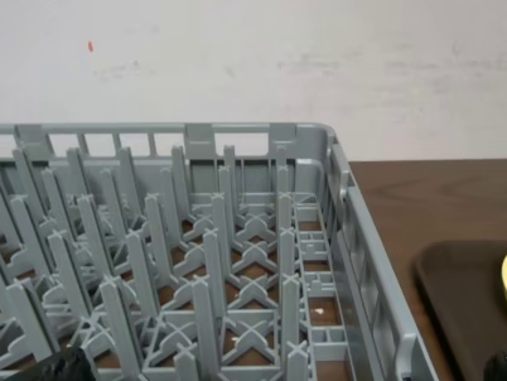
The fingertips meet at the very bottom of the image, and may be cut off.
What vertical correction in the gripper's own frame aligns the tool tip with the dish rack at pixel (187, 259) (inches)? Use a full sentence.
The up/down move of the end effector in its own frame that lines it up with the dish rack at pixel (187, 259) is 4.9in down.
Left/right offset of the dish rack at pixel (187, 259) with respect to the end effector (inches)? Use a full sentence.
Taken left-right from the claw, the dish rack at pixel (187, 259) is located 3.6in left.
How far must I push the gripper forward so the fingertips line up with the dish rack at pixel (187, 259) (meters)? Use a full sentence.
For the fingertips to be even with the dish rack at pixel (187, 259), the arm must advance 0.260m.
